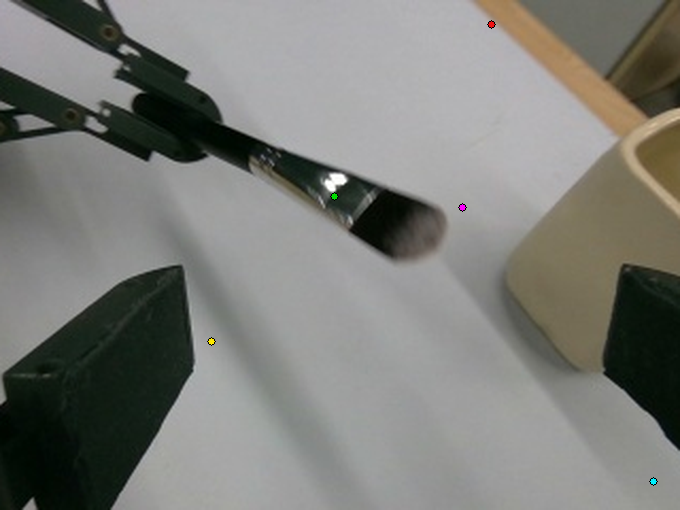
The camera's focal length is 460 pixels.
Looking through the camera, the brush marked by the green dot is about 0.134 m away.
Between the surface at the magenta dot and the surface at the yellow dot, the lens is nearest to the surface at the yellow dot.
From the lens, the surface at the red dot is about 0.422 m away.
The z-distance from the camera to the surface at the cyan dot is 0.218 m.
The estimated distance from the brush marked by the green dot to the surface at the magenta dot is 0.176 m.
